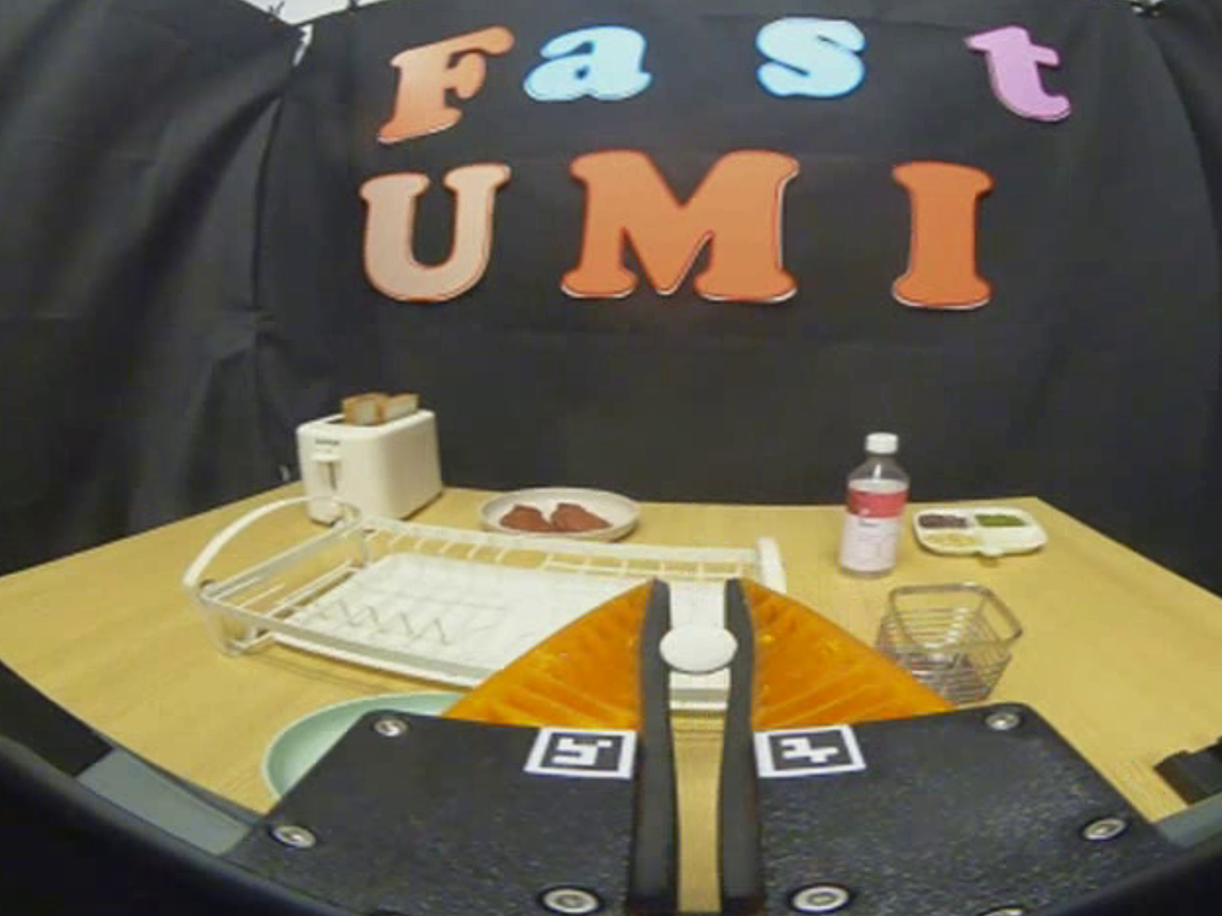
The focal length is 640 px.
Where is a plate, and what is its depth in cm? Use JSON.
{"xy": [605, 503], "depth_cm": 84.1}
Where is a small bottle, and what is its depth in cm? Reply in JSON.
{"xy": [873, 489], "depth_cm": 58.2}
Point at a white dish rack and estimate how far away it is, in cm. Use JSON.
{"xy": [420, 601], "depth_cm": 50.8}
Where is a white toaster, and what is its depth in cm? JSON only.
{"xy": [369, 463], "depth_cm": 68.0}
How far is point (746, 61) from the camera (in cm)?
95.6
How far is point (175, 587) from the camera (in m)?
0.465
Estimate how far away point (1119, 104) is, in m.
0.852
